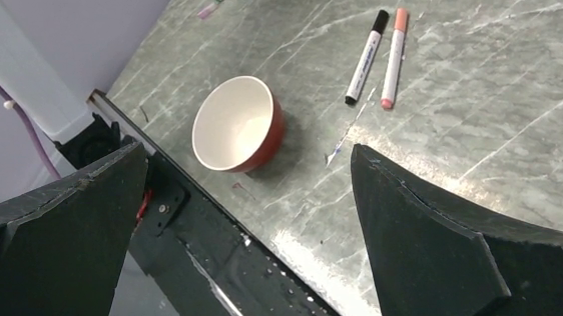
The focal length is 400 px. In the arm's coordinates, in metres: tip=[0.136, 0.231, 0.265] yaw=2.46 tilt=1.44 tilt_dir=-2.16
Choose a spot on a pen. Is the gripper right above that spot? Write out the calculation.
Pen: pixel (380, 23)
Going straight down, the gripper lands at: (430, 257)
Offset right in the picture: about -0.003 m
Offset up in the picture: about 0.260 m
Picture right, in the arm's axes = (cos(yaw), sin(yaw)) = (cos(2.46), sin(2.46)) = (-0.777, 0.630)
Picture up, in the arm's axes = (-sin(yaw), cos(yaw)) = (-0.630, -0.777)
Move = offset right * picture right + offset up * picture up = -0.003 * (-0.777, 0.630) + 0.260 * (-0.630, -0.777) = (-0.161, -0.204) m
New position = tip + move = (0.136, 0.231) + (-0.161, -0.204) = (-0.025, 0.027) m
Distance to move = sqrt((-0.161)^2 + (-0.204)^2) = 0.260 m
Lined up (within 0.02 m)? 0.260 >= 0.02, so no
